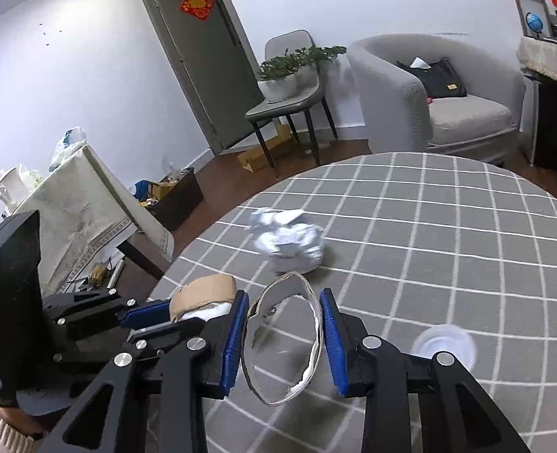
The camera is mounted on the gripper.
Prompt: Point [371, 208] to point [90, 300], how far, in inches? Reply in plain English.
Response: Going straight from point [371, 208] to point [90, 300] covers 10.6 inches.

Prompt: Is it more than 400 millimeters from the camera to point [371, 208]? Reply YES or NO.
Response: NO

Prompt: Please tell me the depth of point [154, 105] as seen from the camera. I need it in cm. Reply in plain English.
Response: From the lens, point [154, 105] is about 177.5 centimeters away.

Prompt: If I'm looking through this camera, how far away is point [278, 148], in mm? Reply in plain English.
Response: The camera is separated from point [278, 148] by 1686 millimeters.

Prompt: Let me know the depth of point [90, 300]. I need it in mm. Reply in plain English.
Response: Looking through the camera, point [90, 300] is about 152 millimeters away.

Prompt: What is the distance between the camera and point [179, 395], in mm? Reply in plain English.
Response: The depth of point [179, 395] is 53 millimeters.

